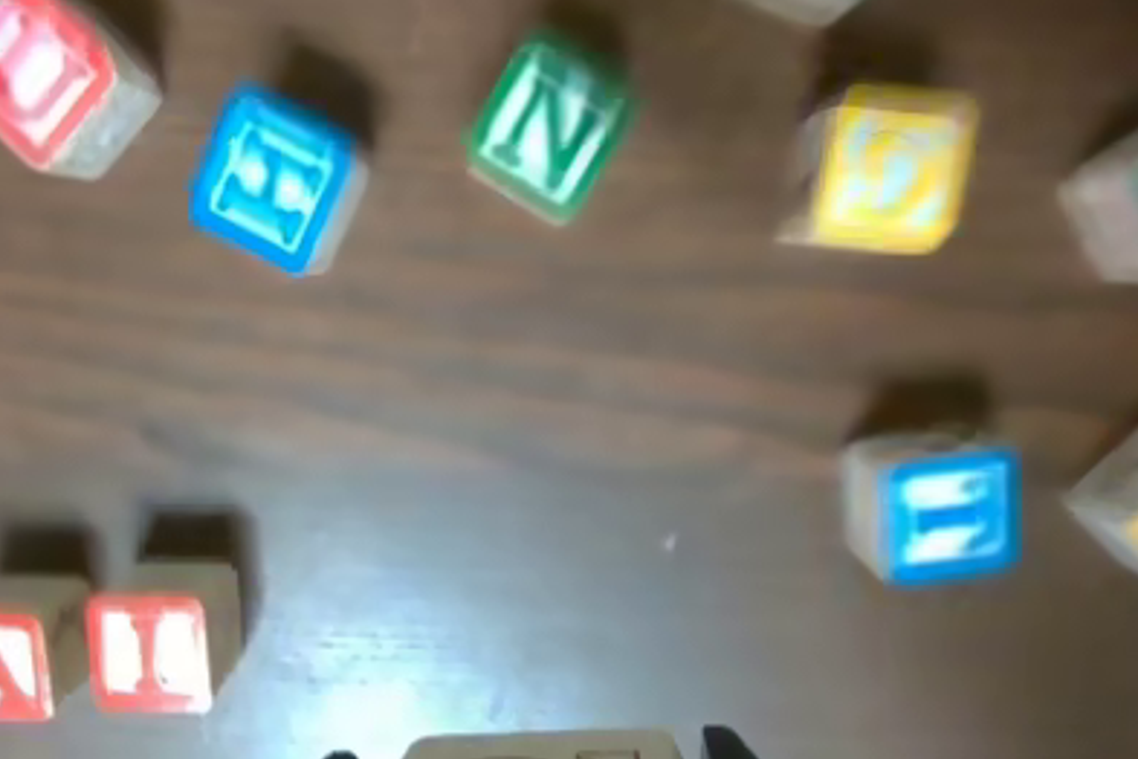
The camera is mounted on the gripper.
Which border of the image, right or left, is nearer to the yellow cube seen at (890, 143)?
right

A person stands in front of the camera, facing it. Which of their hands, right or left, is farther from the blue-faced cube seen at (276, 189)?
left

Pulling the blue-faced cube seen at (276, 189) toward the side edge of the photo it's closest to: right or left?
left

